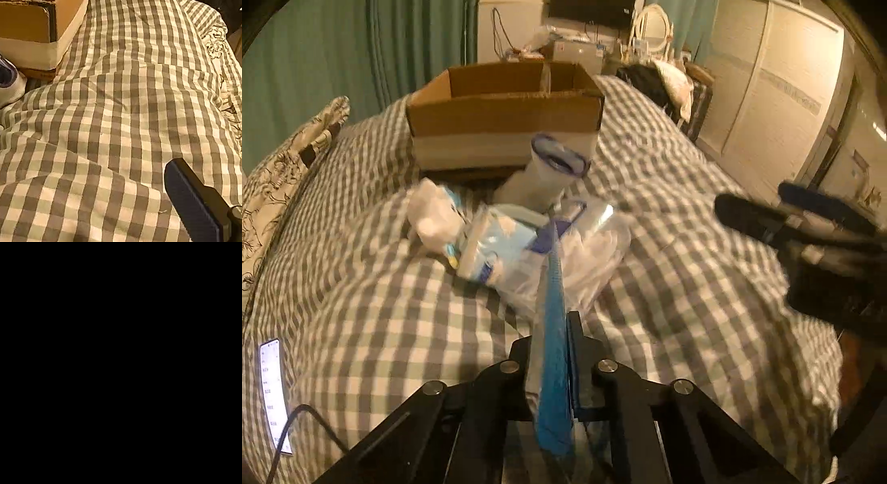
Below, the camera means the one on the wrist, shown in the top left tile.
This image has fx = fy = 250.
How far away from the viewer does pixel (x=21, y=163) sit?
18.7 centimetres

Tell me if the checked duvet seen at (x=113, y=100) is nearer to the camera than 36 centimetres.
Yes

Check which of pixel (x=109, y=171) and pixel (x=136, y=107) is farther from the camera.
Pixel (x=136, y=107)

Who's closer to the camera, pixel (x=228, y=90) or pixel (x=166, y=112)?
Pixel (x=166, y=112)

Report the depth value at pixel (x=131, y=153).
21.4 centimetres

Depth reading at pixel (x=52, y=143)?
21.9 centimetres

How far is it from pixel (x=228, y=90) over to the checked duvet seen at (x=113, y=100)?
27.7 centimetres

